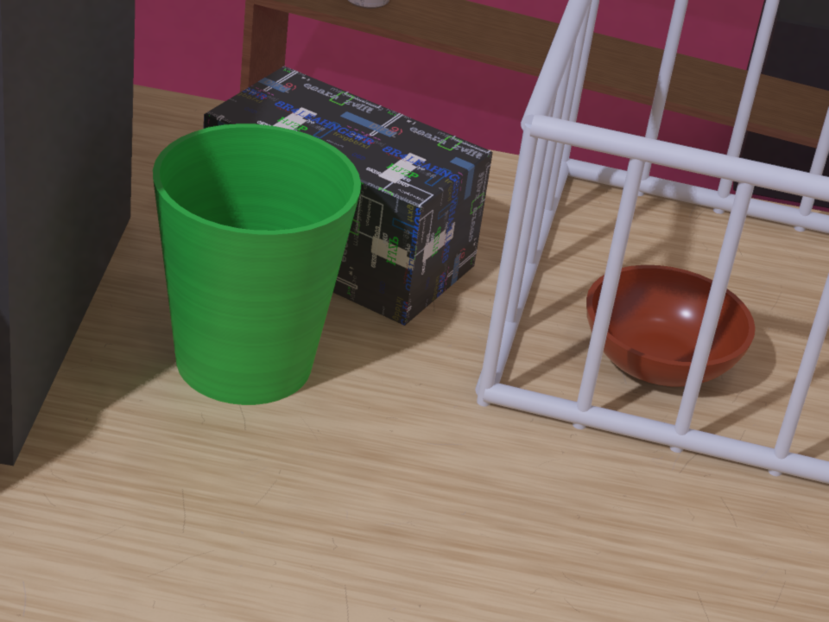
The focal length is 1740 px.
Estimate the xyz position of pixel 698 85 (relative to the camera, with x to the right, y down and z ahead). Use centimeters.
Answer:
(39.8, -31.6, 243.3)

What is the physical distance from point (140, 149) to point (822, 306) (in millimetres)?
401

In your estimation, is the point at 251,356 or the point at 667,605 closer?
the point at 667,605

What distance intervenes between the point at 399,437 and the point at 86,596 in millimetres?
167

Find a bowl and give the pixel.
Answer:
[668,324]

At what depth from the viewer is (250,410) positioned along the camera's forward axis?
785mm

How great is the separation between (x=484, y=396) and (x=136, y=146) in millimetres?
275

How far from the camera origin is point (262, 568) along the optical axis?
2.313 feet

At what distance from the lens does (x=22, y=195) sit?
0.681 meters

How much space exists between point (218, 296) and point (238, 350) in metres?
0.031

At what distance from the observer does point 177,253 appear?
743 millimetres

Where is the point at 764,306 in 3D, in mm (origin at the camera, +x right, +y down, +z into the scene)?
(182, -2, 901)

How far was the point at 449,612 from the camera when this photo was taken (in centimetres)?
69.7

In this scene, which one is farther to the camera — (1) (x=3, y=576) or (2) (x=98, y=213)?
(2) (x=98, y=213)

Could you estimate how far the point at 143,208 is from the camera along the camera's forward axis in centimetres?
90.8

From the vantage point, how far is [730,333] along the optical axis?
0.850 m

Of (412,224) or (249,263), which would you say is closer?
(249,263)

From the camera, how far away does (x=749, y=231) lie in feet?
3.146
